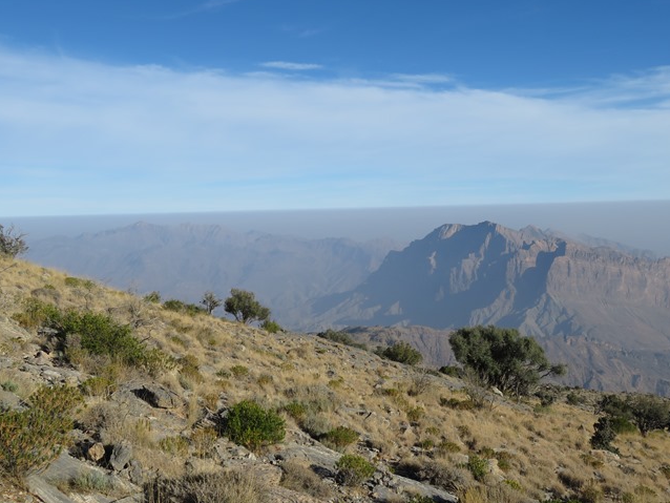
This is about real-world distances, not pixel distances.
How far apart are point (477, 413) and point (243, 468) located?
1606cm

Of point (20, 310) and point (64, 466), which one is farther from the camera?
point (20, 310)

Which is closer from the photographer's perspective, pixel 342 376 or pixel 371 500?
pixel 371 500

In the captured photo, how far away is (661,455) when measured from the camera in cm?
2208

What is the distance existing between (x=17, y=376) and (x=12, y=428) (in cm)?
415

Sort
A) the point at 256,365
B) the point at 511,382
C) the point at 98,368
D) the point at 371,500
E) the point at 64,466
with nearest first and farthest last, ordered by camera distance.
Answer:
the point at 64,466, the point at 371,500, the point at 98,368, the point at 256,365, the point at 511,382

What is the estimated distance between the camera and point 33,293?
19.9 metres

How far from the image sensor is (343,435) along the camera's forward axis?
12497mm

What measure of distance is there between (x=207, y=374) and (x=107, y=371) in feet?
14.2

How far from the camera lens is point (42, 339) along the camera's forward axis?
1361 centimetres

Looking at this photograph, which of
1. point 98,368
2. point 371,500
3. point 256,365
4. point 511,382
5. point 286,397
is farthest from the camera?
point 511,382

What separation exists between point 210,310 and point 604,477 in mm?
31768

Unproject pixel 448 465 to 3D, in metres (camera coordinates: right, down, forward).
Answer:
(3.10, 5.84, 11.97)

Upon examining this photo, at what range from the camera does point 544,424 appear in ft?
75.2

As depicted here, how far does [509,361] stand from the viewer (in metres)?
36.7

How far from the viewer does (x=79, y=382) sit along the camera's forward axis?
1074 centimetres

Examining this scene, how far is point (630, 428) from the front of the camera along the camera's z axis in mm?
26932

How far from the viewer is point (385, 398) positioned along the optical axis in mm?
20255

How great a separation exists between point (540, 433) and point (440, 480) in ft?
39.8

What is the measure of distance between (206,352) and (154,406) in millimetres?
8746

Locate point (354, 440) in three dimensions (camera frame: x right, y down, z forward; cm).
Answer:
(57, 551, 1287)

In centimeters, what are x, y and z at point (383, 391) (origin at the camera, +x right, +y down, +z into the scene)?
(240, 688, 2177)
